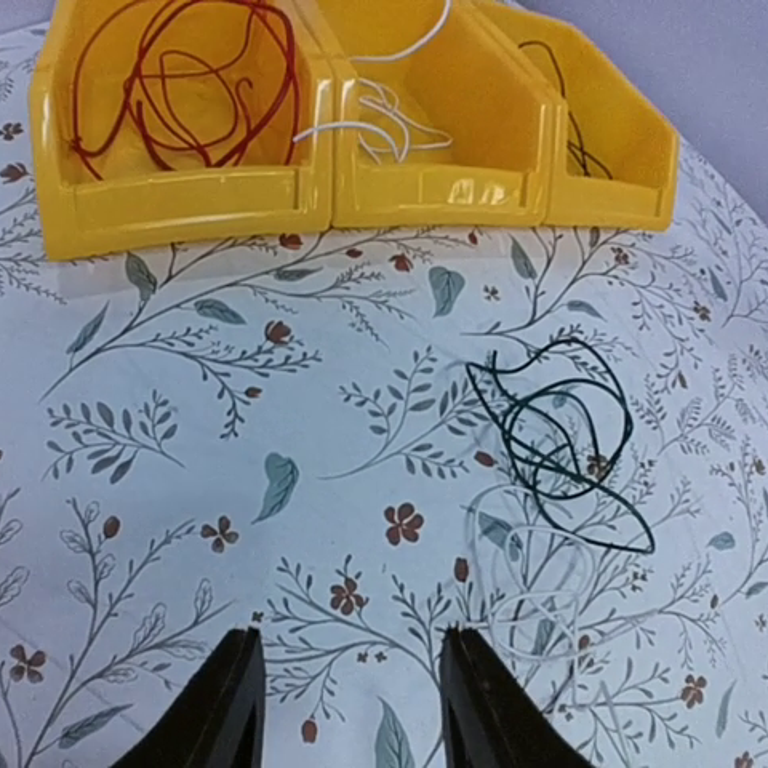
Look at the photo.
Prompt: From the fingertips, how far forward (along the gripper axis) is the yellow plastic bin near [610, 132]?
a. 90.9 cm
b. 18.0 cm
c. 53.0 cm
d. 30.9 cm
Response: d

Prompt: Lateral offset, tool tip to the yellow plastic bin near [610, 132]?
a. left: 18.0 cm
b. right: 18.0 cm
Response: b

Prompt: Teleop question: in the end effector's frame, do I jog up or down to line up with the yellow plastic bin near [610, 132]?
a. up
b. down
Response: a

